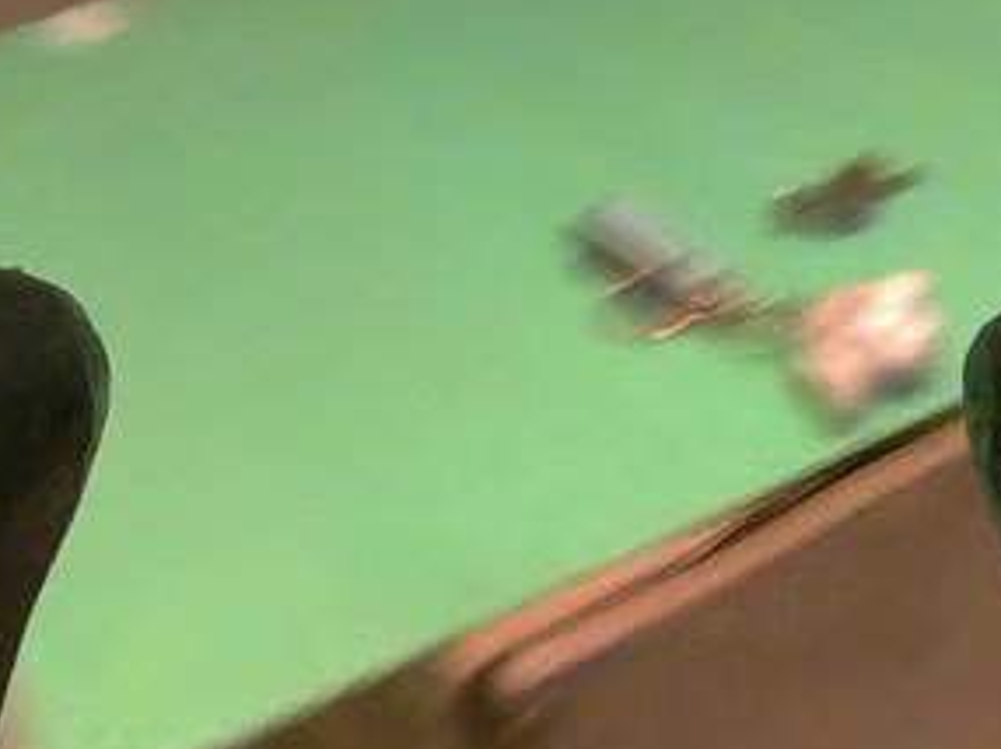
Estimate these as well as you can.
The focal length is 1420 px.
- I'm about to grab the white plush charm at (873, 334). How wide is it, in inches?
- around 1.8 inches
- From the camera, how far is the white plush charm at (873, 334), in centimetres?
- around 41.6 centimetres
